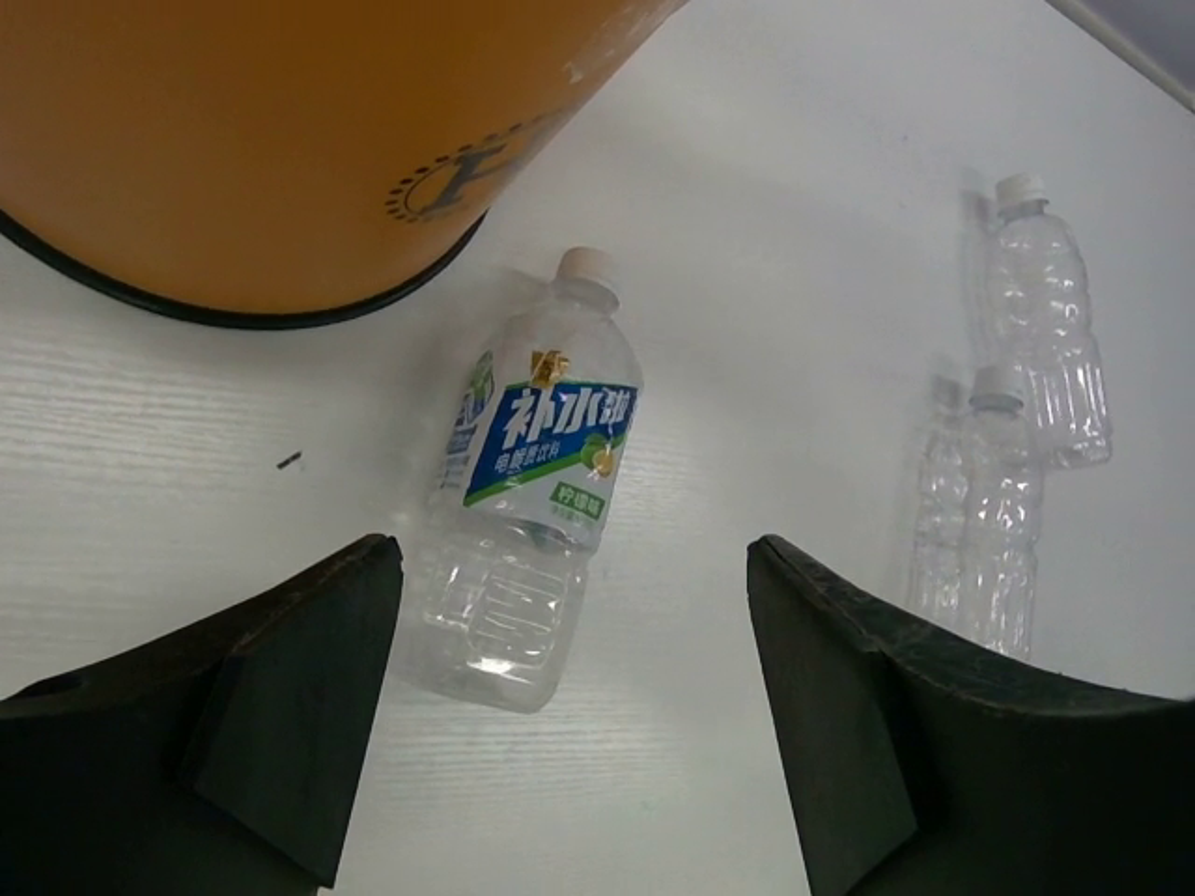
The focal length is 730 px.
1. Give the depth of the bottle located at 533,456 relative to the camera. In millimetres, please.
It's roughly 280 mm from the lens.
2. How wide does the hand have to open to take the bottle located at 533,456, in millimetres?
That'd be about 69 mm.
